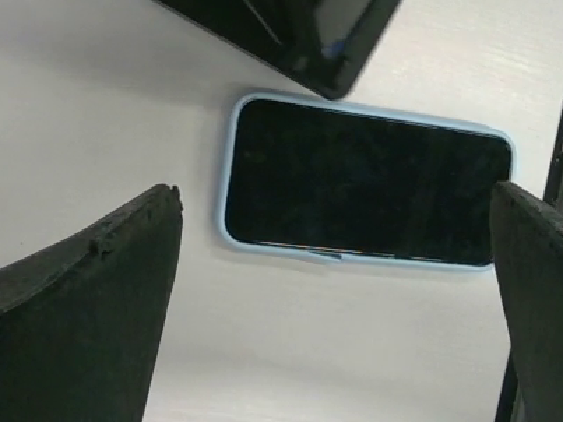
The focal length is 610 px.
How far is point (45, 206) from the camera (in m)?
0.273
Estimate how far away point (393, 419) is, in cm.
30.9
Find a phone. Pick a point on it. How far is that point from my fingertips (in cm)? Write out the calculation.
Where the fingertips would meet: pixel (334, 198), depth ≈ 14.9 cm
Phone: pixel (355, 182), depth ≈ 29.9 cm
Ahead = object depth - fingertip depth = 29.9 - 14.9 = 15.0 cm
Right of the fingertips ≈ 0.9 cm
Down from the fingertips ≈ 1.1 cm
Straight-line distance = √(ahead² + right² + down²) = √(15.0² + 0.9² + 1.1²) = 15.1 cm
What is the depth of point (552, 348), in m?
0.104
